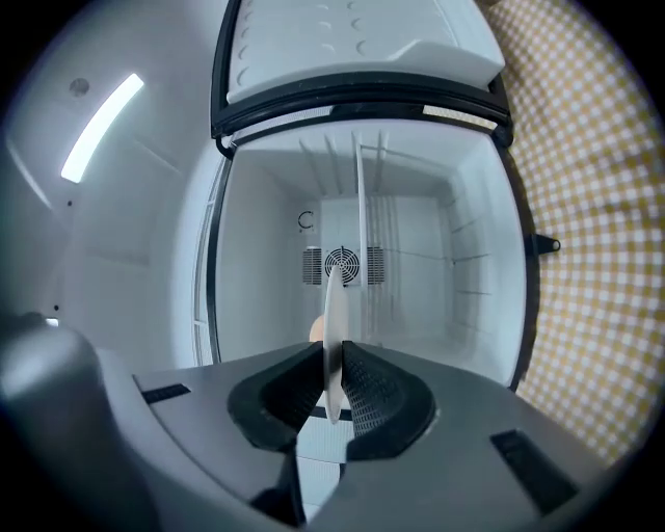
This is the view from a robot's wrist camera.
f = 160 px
Question: Pixel (x=201, y=334) from pixel (x=392, y=318), distance in inches? Digits only.
Answer: 59.2

Question: Give me the depth of pixel (x=442, y=259). [inches] Digits only.
Answer: 13.1

Question: Camera-to-pixel (x=212, y=154) range in inches? Digits only.
Answer: 50.8

Question: Depth of pixel (x=308, y=166) from the viewer in inches? Digits only.
Answer: 10.4

